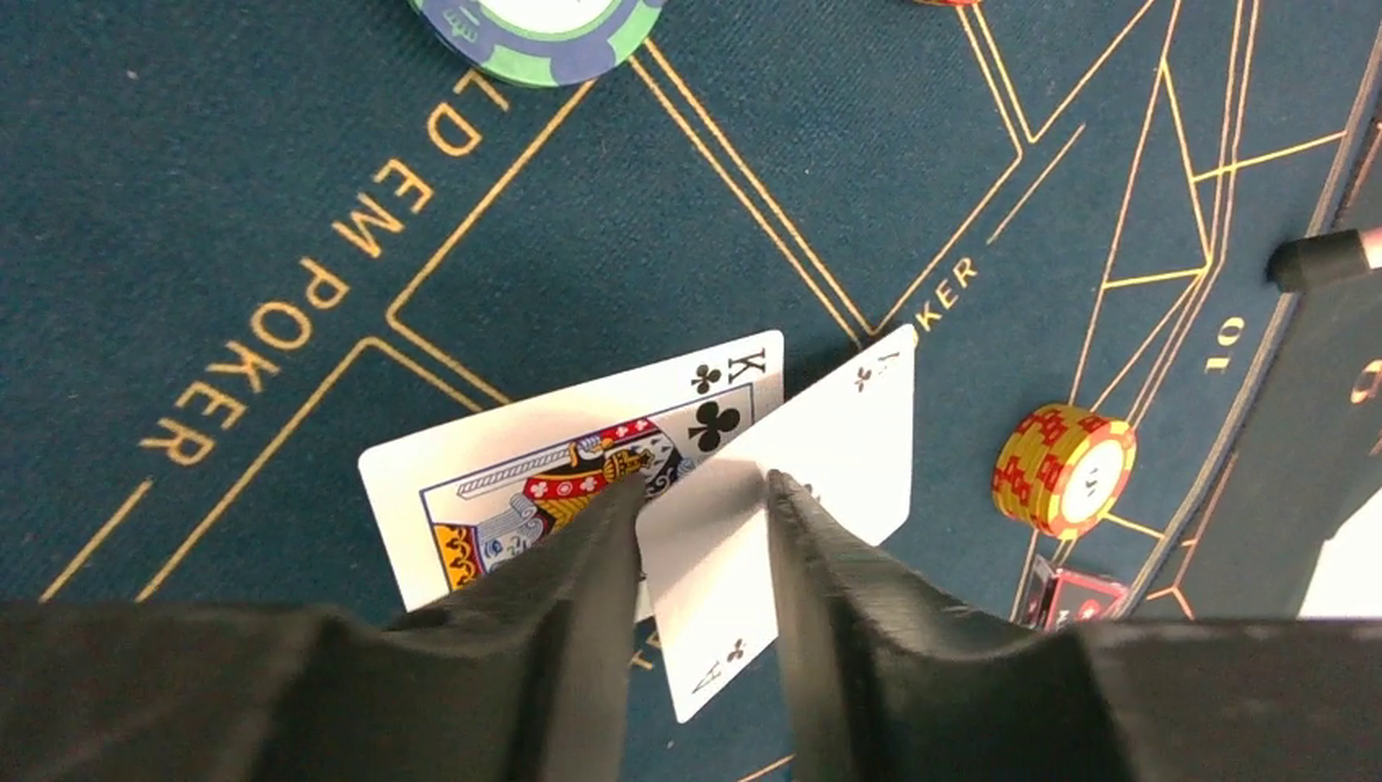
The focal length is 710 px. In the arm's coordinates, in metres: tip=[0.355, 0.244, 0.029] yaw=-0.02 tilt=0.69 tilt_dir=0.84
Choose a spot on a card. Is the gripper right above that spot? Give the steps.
Card: pixel (476, 484)
Where the gripper would land: (695, 525)
Gap right in the picture ≈ -0.041 m
Gap up in the picture ≈ 0.014 m
Picture right, in the arm's axes = (cos(yaw), sin(yaw)) = (cos(-0.02), sin(-0.02)) = (1.000, -0.020)
Picture up, in the arm's axes = (-sin(yaw), cos(yaw)) = (0.020, 1.000)
Move = gap right * picture right + gap up * picture up = -0.041 * (1.000, -0.020) + 0.014 * (0.020, 1.000) = (-0.041, 0.015) m
Goal = tip + move = (0.355, 0.244) + (-0.041, 0.015) = (0.314, 0.259) m
Length of the move = sqrt((-0.041)^2 + 0.015^2) = 0.044 m
Lined up (within 0.02 m)? 0.044 >= 0.02, so no
